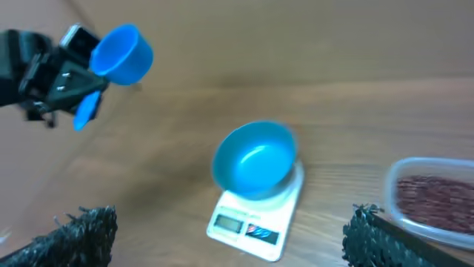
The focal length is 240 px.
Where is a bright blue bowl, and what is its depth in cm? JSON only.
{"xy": [255, 154], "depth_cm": 53.6}
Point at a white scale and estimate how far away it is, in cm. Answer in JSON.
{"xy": [249, 223], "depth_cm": 46.1}
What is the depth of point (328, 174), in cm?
48.6
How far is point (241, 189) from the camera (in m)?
0.49
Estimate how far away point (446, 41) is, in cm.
48.4
